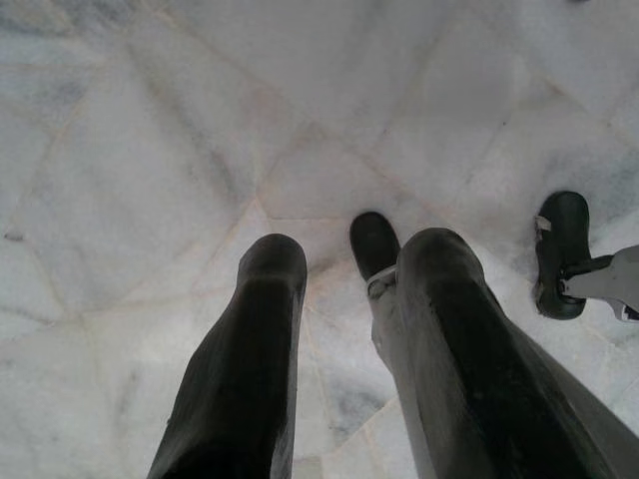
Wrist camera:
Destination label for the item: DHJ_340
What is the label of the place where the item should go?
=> DHJ_340
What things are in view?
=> Gripper fingers, black shoes, trouser legs, marble floor
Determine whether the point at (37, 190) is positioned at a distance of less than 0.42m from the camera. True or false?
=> false
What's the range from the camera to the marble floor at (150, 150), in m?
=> 0.615m
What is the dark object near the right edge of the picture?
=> It is a black shoe.
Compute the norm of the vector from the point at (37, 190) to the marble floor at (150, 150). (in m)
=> 0.194m
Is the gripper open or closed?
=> Open
